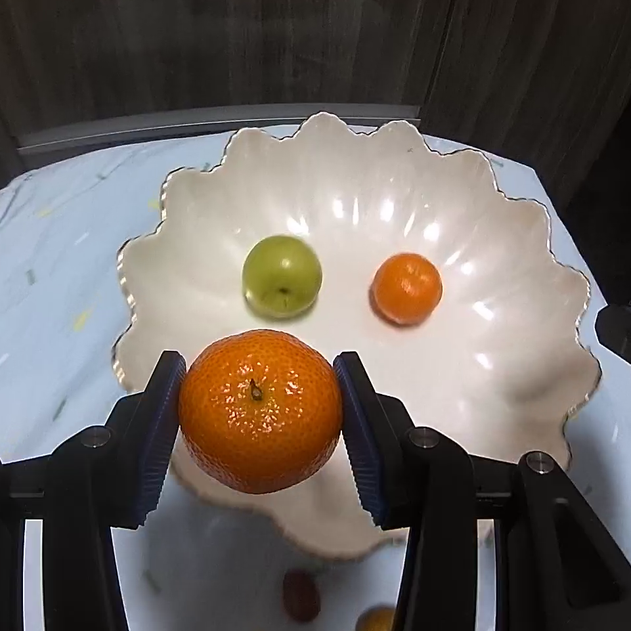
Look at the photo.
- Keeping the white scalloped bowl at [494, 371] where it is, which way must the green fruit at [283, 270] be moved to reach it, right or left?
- Right
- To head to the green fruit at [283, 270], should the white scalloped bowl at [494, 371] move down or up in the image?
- Up
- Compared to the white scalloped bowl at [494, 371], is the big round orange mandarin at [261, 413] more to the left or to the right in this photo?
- Left
